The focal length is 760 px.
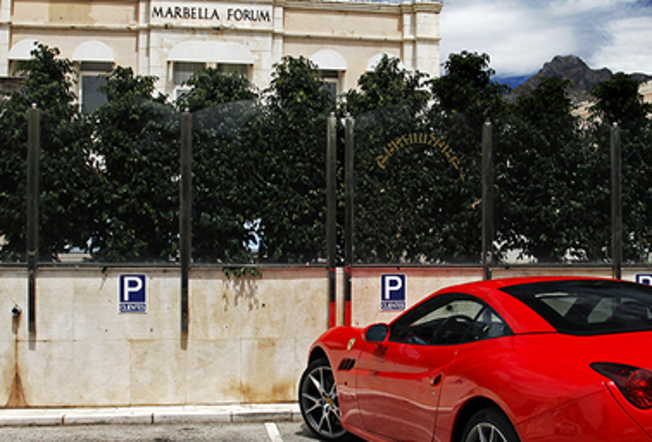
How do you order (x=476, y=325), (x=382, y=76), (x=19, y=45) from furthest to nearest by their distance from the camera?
(x=19, y=45)
(x=382, y=76)
(x=476, y=325)

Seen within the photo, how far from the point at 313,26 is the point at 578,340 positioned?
27.8 m

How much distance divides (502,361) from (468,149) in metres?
6.14

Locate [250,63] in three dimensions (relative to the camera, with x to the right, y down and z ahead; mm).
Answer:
(-2859, -6050, 29654)

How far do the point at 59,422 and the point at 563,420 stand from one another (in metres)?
5.78

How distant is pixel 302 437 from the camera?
6.98 meters

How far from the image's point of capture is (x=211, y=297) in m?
8.80

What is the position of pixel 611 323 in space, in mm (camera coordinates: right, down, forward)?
(1627, 585, 4256)

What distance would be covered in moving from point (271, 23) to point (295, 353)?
23077 millimetres

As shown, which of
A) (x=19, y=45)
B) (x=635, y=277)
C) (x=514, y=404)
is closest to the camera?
(x=514, y=404)

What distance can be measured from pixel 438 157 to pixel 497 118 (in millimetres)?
973

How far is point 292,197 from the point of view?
30.7 feet

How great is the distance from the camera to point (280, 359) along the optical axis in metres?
8.82

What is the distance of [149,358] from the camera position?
28.2ft

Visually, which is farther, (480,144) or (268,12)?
(268,12)

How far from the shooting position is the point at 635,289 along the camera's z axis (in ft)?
16.0

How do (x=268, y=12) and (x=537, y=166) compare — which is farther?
(x=268, y=12)

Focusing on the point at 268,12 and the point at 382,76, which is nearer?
the point at 382,76

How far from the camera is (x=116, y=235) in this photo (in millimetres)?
8936

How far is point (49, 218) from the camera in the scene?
8.89 metres

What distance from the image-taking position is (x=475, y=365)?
431 centimetres

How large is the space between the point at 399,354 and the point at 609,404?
6.38ft

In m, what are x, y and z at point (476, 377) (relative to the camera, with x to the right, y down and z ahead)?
(0.85, 0.88, 4.24)
